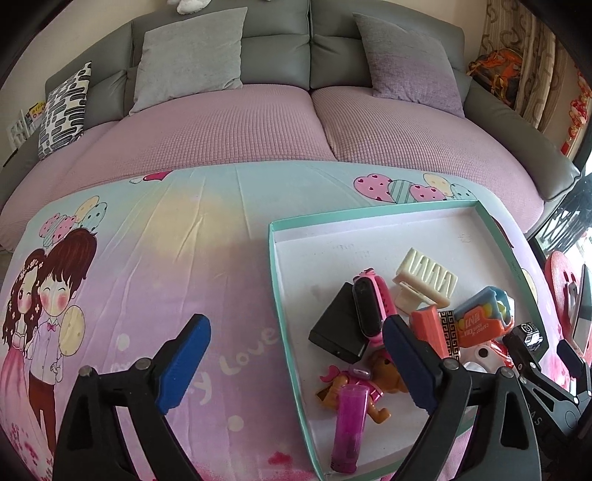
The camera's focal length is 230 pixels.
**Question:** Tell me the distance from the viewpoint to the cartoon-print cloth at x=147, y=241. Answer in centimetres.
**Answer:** 22.7

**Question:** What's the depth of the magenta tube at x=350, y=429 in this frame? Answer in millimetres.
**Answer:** 116

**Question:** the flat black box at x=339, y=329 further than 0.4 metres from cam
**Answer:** No.

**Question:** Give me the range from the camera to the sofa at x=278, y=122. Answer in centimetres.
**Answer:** 40.8

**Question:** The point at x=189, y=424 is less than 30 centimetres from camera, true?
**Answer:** Yes.

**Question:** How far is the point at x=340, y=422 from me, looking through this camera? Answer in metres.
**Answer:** 0.119

